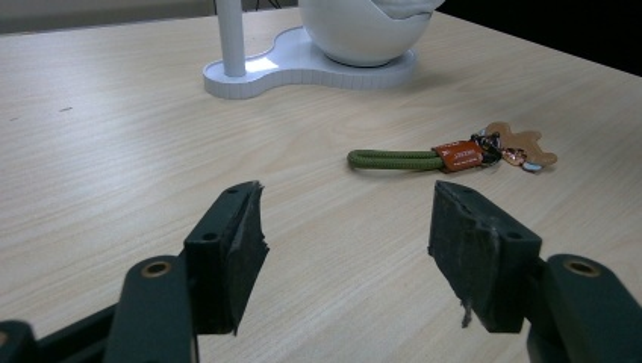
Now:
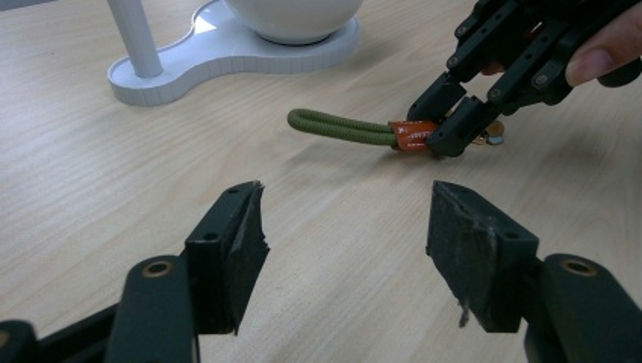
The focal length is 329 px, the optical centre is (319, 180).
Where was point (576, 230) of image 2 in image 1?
[613, 246]
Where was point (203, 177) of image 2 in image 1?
[269, 154]
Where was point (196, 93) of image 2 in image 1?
[269, 94]
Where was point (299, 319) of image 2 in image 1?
[337, 268]
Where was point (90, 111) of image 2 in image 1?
[185, 97]
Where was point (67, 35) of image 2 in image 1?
[173, 44]
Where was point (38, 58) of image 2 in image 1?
[151, 57]
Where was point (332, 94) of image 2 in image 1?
[386, 108]
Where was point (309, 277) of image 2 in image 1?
[350, 239]
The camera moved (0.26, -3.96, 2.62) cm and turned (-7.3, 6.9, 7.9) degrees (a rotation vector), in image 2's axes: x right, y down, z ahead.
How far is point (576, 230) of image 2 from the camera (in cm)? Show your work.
Same point in image 1: (613, 246)
Lens distortion: small
Without the rotation = (613, 246) rotated by (7.3, -6.9, -7.9) degrees = (549, 165)
Shift in y = 165 - 230 = -65 px
Pixels from centre = 165 - 180 = -15 px
Depth = (focal length × move down - pixels from centre × move ahead) / shift = (329 × (-3.96) - (-15) × 2.62) / (-65) = (-1302.84 - (-39.3)) / (-65) = -1263.54 / (-65) = 19.4 cm
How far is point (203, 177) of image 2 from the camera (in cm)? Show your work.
Same point in image 1: (269, 154)
Lens distortion: small
Without the rotation = (269, 154) rotated by (7.3, -6.9, -7.9) degrees = (220, 120)
Shift in y = 120 - 177 = -57 px
Pixels from centre = 120 - 180 = -60 px
Depth = (focal length × move down - pixels from centre × move ahead) / shift = (329 × (-3.96) - (-60) × 2.62) / (-57) = (-1302.84 - (-157.2)) / (-57) = -1145.64 / (-57) = 20.1 cm
